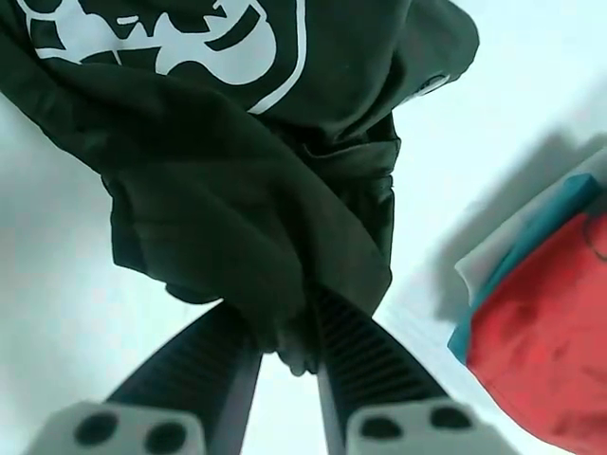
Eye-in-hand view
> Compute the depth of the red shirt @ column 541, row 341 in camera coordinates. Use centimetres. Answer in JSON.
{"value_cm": 21.2}
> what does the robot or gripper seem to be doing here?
it seems to be picking up or moving a piece of dark clothing.
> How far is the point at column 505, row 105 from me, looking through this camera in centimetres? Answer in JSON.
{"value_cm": 23.5}
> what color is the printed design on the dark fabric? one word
white
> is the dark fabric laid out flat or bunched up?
bunched up and wrinkled
